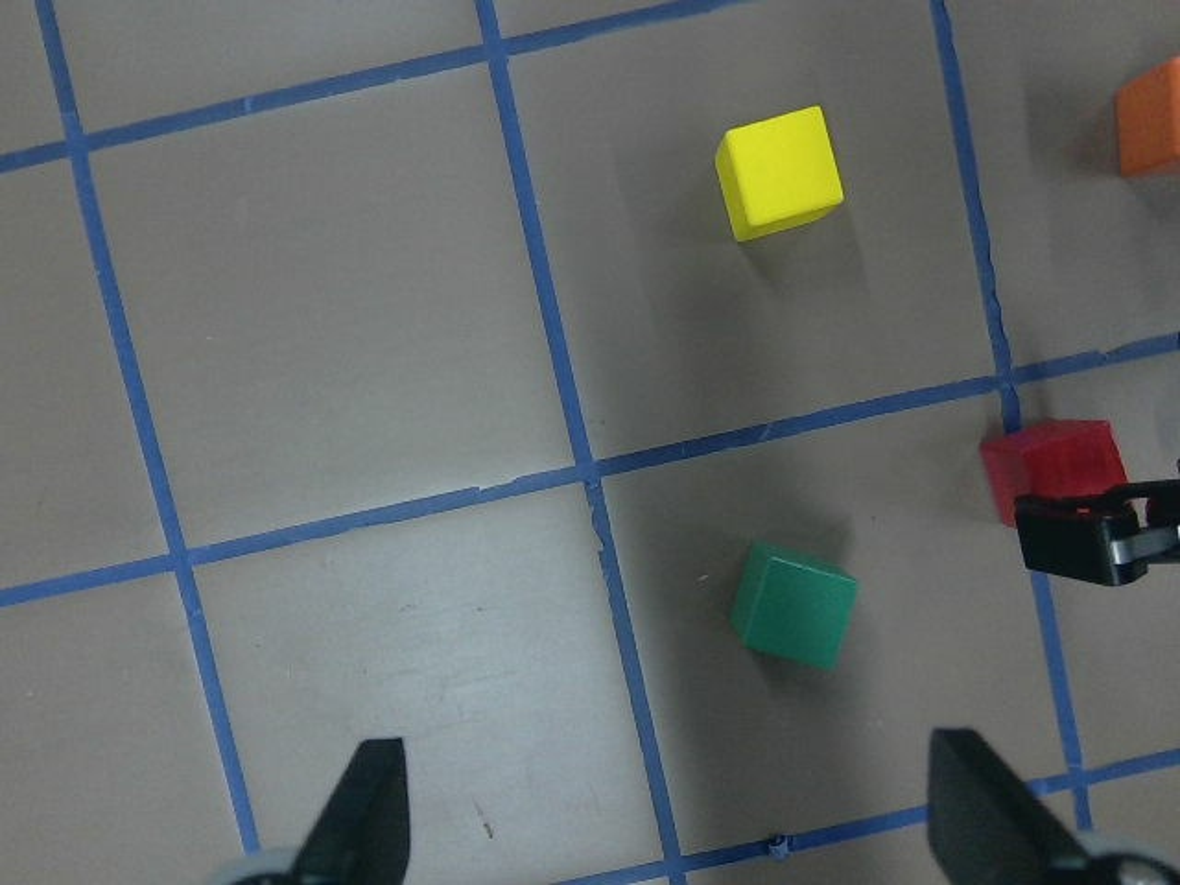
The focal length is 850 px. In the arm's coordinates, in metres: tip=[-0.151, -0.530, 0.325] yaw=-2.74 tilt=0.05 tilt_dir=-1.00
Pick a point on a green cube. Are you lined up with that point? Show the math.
Green cube: pixel (793, 609)
Spot straight below the gripper: (622, 511)
Gap right in the picture ≈ 0.087 m
Gap up in the picture ≈ -0.045 m
Picture right, in the arm's axes = (cos(yaw), sin(yaw)) = (cos(-2.74), sin(-2.74)) = (-0.920, -0.391)
Picture up, in the arm's axes = (-sin(yaw), cos(yaw)) = (0.391, -0.920)
Move = gap right * picture right + gap up * picture up = 0.087 * (-0.920, -0.391) + (-0.045) * (0.391, -0.920) = (-0.098, 0.007) m
Goal = tip + move = (-0.151, -0.530) + (-0.098, 0.007) = (-0.249, -0.523) m
Length of the move = sqrt((-0.098)^2 + 0.007^2) = 0.098 m
Lined up (within 0.02 m)? 0.098 >= 0.02, so no
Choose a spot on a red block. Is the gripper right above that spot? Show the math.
Red block: pixel (1059, 460)
Spot straight below the gripper: (622, 511)
Gap right in the picture ≈ 0.223 m
Gap up in the picture ≈ 0.031 m
Picture right, in the arm's axes = (cos(yaw), sin(yaw)) = (cos(-2.74), sin(-2.74)) = (-0.920, -0.391)
Picture up, in the arm's axes = (-sin(yaw), cos(yaw)) = (0.391, -0.920)
Move = gap right * picture right + gap up * picture up = 0.223 * (-0.920, -0.391) + 0.031 * (0.391, -0.920) = (-0.193, -0.116) m
Goal = tip + move = (-0.151, -0.530) + (-0.193, -0.116) = (-0.344, -0.646) m
Length of the move = sqrt((-0.193)^2 + (-0.116)^2) = 0.225 m
Lined up (within 0.02 m)? 0.225 >= 0.02, so no
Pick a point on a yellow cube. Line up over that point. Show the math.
Yellow cube: pixel (777, 165)
Spot straight below the gripper: (622, 511)
Gap right in the picture ≈ 0.078 m
Gap up in the picture ≈ 0.181 m
Picture right, in the arm's axes = (cos(yaw), sin(yaw)) = (cos(-2.74), sin(-2.74)) = (-0.920, -0.391)
Picture up, in the arm's axes = (-sin(yaw), cos(yaw)) = (0.391, -0.920)
Move = gap right * picture right + gap up * picture up = 0.078 * (-0.920, -0.391) + 0.181 * (0.391, -0.920) = (-0.001, -0.197) m
Goal = tip + move = (-0.151, -0.530) + (-0.001, -0.197) = (-0.152, -0.727) m
Length of the move = sqrt((-0.001)^2 + (-0.197)^2) = 0.197 m
Lined up to begin with (within 0.02 m)? 0.197 >= 0.02, so no
